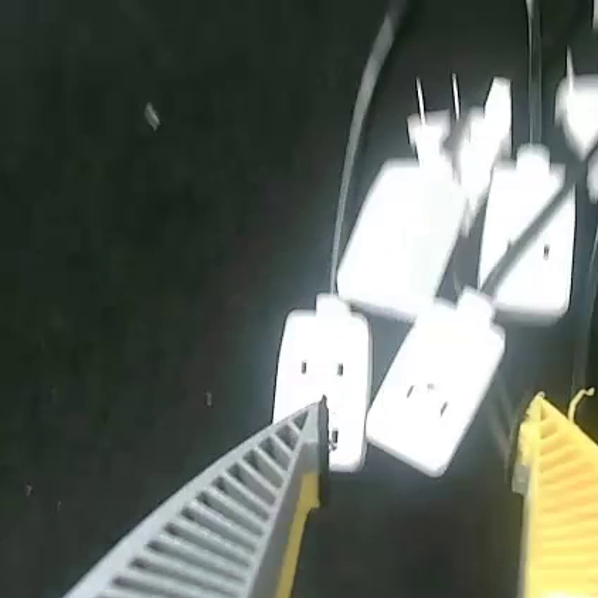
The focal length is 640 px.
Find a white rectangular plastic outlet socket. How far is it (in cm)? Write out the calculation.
Position in the image: (326, 343)
Endpoints: (277, 378), (370, 386)
Span in the image = sqrt((370 - 277)^2 + (386 - 378)^2) = 93 px
True span: about 3.3 cm
Distance = focal length * true span / span in the image = 640 * 3.3 / 93 = 22.7 cm
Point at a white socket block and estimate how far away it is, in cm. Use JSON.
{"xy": [534, 291], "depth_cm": 21.8}
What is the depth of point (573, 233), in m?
0.228
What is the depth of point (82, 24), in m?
0.274
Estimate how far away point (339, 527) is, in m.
0.220
